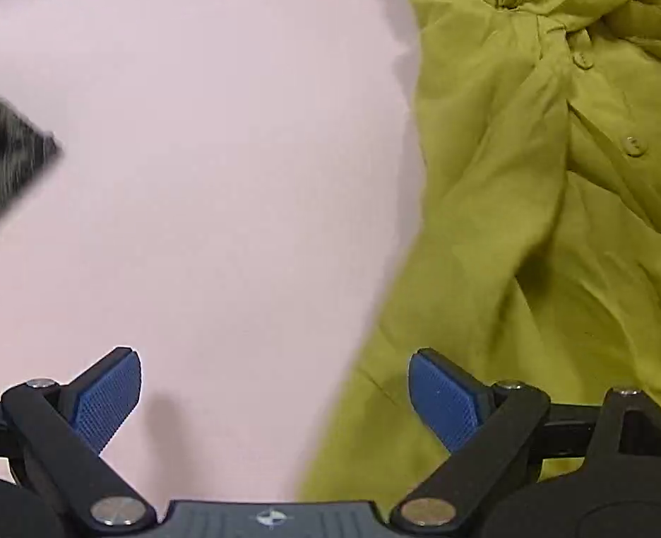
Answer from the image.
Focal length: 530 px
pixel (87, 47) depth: 25.3 cm
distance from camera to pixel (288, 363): 16.8 cm
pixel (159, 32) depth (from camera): 26.0 cm
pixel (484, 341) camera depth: 16.2 cm
